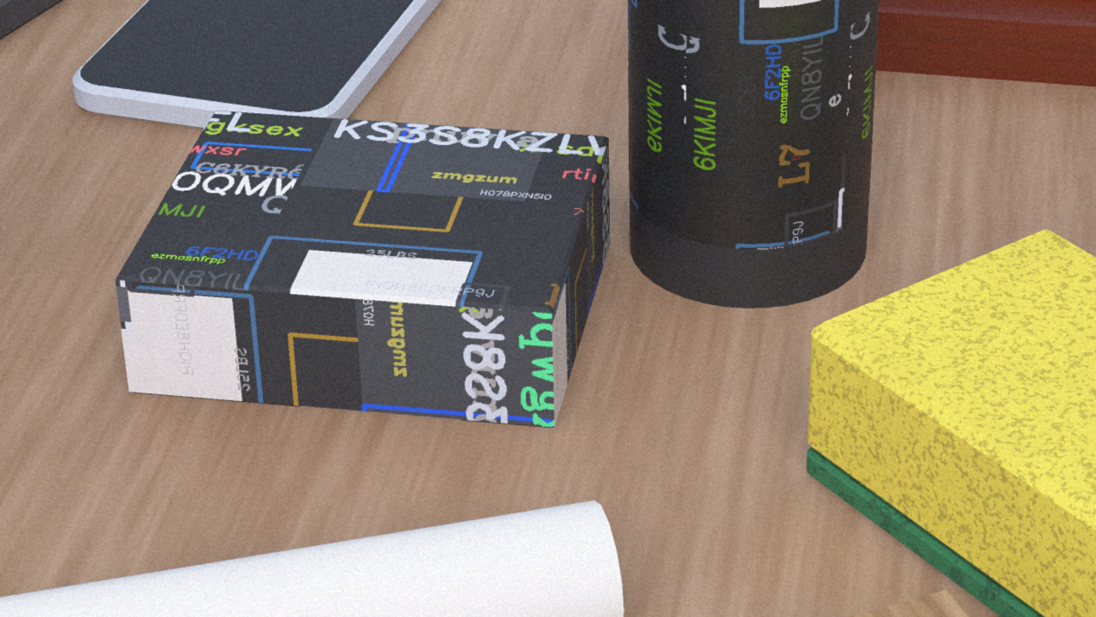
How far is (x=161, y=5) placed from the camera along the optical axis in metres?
0.701

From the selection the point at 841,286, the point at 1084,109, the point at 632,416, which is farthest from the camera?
the point at 1084,109

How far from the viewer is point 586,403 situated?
559 millimetres

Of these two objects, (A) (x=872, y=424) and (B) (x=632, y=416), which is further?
(B) (x=632, y=416)

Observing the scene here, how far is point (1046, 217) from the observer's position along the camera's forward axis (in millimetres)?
618

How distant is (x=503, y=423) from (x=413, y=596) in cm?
8.6

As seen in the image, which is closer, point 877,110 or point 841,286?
point 841,286

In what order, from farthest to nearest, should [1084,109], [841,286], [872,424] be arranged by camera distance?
1. [1084,109]
2. [841,286]
3. [872,424]

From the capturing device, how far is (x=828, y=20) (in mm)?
555

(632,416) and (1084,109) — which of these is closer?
(632,416)

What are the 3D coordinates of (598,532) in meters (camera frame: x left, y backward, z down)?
(-0.009, -0.481, 0.040)

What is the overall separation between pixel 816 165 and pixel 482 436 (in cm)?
9.2

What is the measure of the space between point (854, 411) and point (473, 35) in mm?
221

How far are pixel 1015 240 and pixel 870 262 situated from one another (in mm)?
34

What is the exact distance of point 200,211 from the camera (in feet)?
1.873

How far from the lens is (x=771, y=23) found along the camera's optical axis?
551mm

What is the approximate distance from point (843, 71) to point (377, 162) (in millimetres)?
102

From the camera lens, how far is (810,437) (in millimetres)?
530

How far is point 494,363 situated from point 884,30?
17.8cm

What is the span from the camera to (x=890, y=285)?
0.595 metres

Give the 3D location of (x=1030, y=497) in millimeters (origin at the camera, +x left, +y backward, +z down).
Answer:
(-85, -477, 33)

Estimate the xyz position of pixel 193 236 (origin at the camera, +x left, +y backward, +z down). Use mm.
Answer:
(73, -562, -15)

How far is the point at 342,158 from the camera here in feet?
1.932
